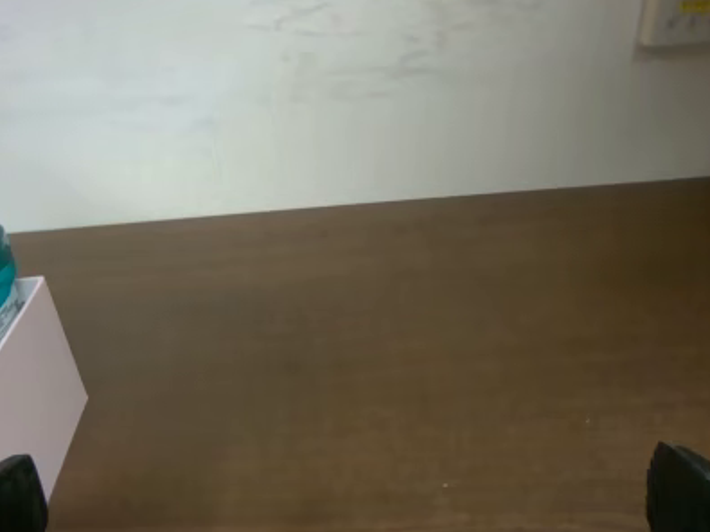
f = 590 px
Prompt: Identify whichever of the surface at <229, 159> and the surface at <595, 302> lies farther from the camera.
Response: That would be the surface at <229, 159>.

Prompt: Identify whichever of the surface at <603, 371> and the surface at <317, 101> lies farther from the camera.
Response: That would be the surface at <317, 101>.

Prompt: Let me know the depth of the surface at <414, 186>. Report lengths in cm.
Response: 62.5 centimetres or so.

